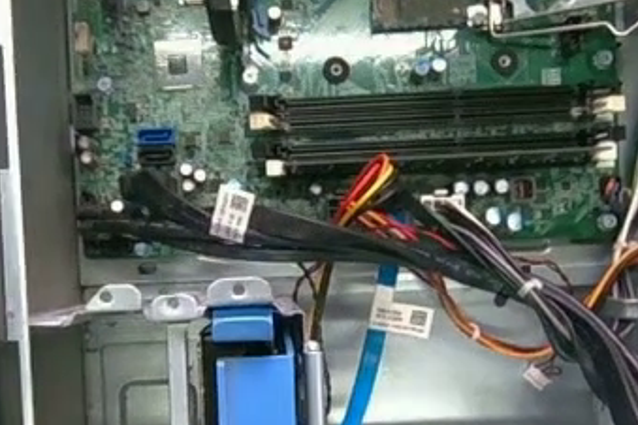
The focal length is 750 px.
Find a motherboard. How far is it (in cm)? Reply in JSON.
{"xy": [283, 2], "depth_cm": 33.5}
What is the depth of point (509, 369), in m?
0.354
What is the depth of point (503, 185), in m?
0.324
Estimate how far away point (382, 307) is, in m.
0.299
